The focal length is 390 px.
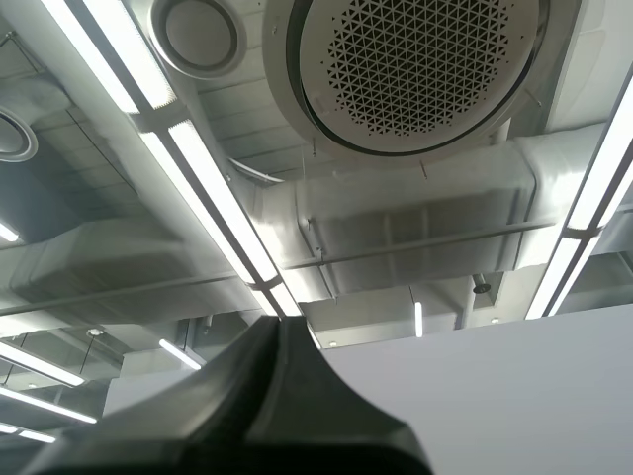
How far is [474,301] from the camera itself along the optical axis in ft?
12.799

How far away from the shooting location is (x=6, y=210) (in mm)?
2306

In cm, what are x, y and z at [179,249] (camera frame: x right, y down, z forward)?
(-92.9, 8.7, 247.9)

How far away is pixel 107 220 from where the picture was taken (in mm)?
2589

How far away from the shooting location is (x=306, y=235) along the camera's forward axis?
8.208ft

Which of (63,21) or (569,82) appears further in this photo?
(569,82)

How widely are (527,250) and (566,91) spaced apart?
44.40 inches

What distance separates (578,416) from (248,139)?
2.096 meters

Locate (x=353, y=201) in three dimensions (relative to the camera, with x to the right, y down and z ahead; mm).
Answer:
(183, -214, 2355)

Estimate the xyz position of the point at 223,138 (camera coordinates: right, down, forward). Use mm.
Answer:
(-588, -575, 2247)

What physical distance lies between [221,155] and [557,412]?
213.8cm

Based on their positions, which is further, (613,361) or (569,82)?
(569,82)

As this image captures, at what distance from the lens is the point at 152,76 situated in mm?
1466

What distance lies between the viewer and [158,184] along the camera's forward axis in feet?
7.089

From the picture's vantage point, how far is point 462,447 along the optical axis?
1.621ft

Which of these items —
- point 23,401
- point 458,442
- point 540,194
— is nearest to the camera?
point 458,442

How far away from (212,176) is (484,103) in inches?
48.02

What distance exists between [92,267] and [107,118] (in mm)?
1119

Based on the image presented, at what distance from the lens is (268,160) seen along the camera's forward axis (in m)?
2.414

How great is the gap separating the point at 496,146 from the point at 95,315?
313.3 centimetres

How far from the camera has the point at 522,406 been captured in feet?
1.655

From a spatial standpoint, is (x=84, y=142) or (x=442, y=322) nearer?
(x=84, y=142)

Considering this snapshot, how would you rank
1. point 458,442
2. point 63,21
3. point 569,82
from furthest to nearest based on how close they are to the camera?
point 569,82 > point 63,21 > point 458,442
